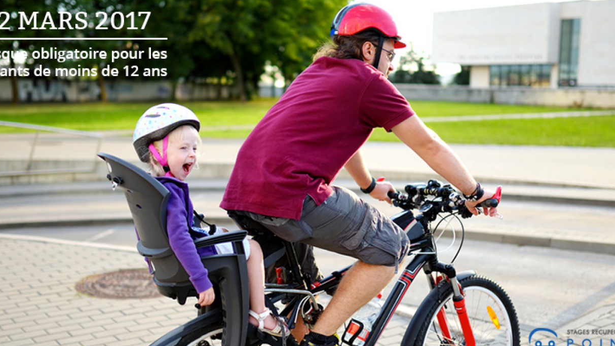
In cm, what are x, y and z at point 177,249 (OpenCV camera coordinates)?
(-48, 28, 244)

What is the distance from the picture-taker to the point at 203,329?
8.70ft

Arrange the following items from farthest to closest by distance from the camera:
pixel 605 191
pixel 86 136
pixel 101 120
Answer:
1. pixel 101 120
2. pixel 86 136
3. pixel 605 191

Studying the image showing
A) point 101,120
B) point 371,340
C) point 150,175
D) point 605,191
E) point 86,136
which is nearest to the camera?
point 150,175

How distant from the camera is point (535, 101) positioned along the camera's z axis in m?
41.6

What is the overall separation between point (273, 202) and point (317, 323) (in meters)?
0.65

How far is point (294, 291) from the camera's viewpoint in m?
2.93

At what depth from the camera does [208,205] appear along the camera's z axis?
10.2 metres

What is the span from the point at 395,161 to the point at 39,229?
7290 mm

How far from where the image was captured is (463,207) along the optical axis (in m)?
3.01

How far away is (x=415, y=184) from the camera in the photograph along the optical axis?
3.35m

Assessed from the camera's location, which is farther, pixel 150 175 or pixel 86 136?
pixel 86 136

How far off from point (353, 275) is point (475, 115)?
3012cm

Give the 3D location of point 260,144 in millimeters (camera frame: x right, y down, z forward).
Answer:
(-195, -120, 2730)

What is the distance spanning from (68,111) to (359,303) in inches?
1446

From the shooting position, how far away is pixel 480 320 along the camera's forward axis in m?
3.37

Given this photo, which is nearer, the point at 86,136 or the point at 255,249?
the point at 255,249

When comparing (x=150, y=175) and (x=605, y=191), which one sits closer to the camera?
(x=150, y=175)

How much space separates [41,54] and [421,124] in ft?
134

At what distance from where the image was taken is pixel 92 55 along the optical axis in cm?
4071

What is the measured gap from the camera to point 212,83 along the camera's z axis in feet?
195

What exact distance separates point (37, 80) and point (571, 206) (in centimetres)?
4465

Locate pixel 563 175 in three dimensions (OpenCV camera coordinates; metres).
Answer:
(4.59, 0.05, 11.76)
